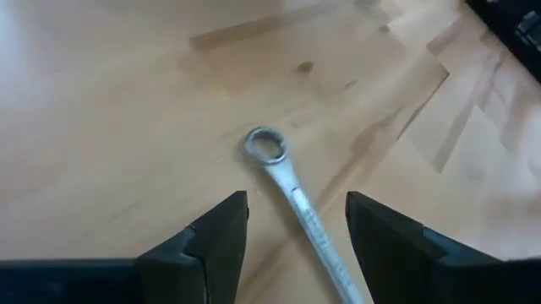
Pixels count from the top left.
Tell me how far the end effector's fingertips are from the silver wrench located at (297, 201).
about 31 mm

